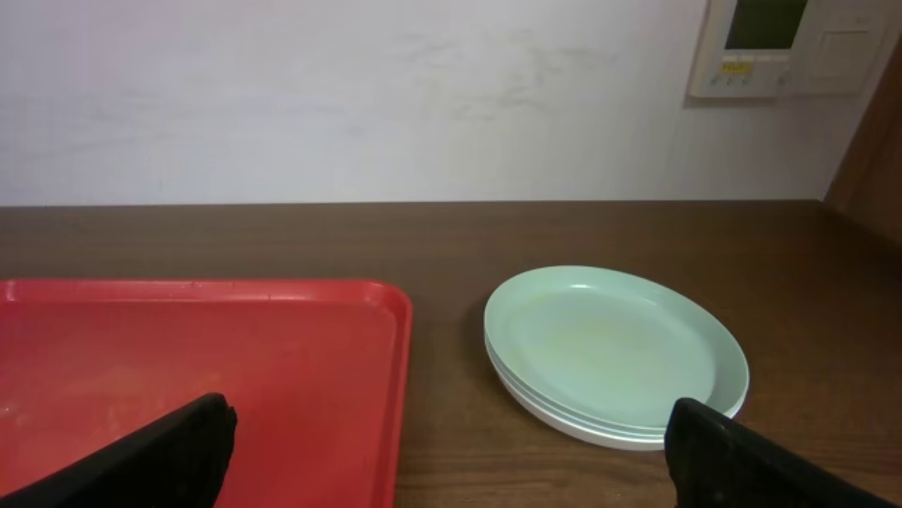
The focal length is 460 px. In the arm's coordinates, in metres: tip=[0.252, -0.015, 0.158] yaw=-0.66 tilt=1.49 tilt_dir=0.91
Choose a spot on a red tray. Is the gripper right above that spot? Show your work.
Red tray: at (120, 347)
Going straight down, the gripper lands: below the image
Offset right in the image ≈ -0.263 m
Offset up in the image ≈ 0.211 m
Image right, in the arm's axes = (cos(yaw), sin(yaw)) = (cos(-0.66), sin(-0.66)) = (0.790, -0.613)
Image up, in the arm's axes = (-sin(yaw), cos(yaw)) = (0.613, 0.790)
Move = offset right * image right + offset up * image up = -0.263 * (0.790, -0.613) + 0.211 * (0.613, 0.790) = (-0.078, 0.328) m
Target = tip + move = (0.252, -0.015) + (-0.078, 0.328) = (0.174, 0.313) m
Length of the move = sqrt((-0.078)^2 + 0.328^2) = 0.337 m
Lined up (within 0.02 m)? 0.337 >= 0.02, so no
